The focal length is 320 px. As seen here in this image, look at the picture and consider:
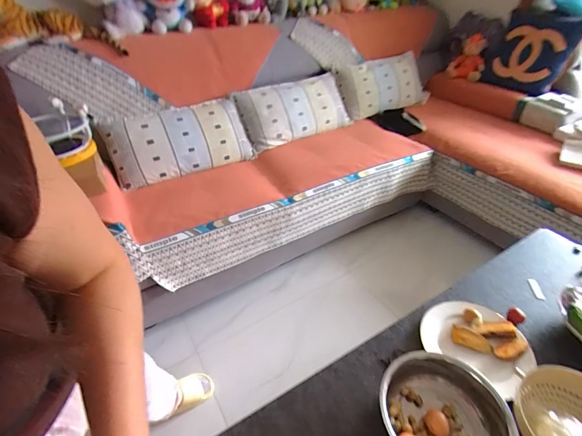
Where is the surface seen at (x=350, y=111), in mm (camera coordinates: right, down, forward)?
(373, -671, 2040)

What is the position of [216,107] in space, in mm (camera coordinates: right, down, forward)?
(-341, -510, 1483)

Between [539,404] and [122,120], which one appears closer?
[539,404]

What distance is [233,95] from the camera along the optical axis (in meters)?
1.536

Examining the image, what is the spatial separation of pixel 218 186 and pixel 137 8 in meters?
0.824

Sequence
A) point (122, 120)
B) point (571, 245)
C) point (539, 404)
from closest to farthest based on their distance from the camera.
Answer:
point (539, 404), point (571, 245), point (122, 120)

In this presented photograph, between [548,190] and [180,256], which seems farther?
[548,190]

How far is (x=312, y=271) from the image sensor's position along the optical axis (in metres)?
1.594

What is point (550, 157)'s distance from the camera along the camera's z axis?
5.537ft

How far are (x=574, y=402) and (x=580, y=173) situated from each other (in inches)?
52.16

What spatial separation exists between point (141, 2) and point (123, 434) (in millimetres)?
1609

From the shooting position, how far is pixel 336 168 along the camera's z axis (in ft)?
5.067

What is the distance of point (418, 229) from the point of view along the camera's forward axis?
1850 millimetres

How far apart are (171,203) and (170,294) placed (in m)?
0.374

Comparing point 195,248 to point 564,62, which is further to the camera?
point 564,62

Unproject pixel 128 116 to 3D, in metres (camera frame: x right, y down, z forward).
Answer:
(-0.707, -0.443, 1.409)

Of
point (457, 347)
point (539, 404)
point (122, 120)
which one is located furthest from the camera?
point (122, 120)

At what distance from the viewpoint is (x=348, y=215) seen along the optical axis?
1.648 m

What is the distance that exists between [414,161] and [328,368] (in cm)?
130.7

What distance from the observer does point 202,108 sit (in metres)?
1.508

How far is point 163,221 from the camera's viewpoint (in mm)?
1267

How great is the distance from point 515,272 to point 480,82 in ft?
6.235

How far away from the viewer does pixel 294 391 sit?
723mm
